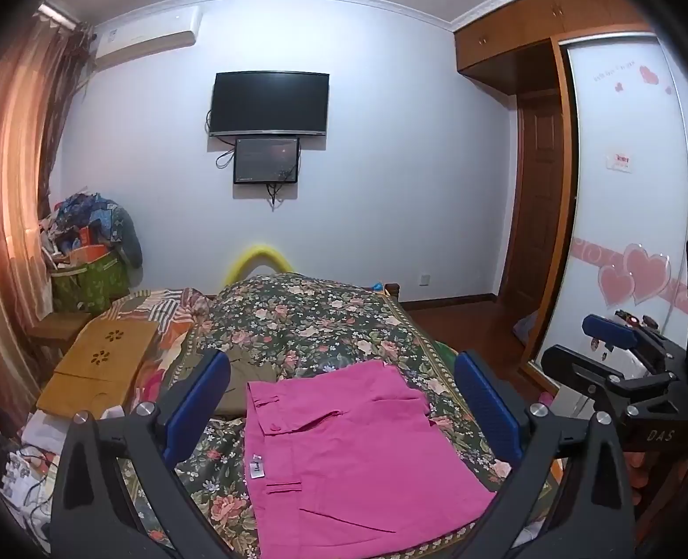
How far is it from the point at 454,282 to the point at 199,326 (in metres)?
2.022

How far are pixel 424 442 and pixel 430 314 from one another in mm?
1834

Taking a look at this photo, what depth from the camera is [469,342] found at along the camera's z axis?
1.714 metres

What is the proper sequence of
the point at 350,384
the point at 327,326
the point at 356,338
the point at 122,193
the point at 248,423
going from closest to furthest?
the point at 248,423, the point at 350,384, the point at 356,338, the point at 327,326, the point at 122,193

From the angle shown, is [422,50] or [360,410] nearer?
[360,410]

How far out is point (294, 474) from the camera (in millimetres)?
285

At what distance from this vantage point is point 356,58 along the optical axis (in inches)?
54.63

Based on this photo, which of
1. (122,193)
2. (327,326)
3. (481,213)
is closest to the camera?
(327,326)

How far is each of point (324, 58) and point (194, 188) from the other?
1209 millimetres

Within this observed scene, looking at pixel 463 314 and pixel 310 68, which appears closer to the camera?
pixel 310 68

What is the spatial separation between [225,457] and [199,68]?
197.8cm

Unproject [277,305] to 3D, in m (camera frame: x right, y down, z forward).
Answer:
(-0.220, 0.084, 0.873)

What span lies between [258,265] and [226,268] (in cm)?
21.9

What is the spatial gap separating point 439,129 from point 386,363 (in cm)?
181.3

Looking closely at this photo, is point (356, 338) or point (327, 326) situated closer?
point (356, 338)

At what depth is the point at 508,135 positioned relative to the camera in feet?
6.148

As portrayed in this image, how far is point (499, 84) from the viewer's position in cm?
156.6

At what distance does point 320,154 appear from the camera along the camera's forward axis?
1.581 metres

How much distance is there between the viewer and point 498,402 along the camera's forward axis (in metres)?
0.078

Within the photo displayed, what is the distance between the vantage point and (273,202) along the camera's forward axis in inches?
63.48

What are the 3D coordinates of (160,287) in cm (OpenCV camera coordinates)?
(-127.5, 6.3, 156.8)

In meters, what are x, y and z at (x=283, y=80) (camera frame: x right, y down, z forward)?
(-0.364, -1.208, 1.291)

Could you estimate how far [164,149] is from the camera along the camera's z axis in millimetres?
1289
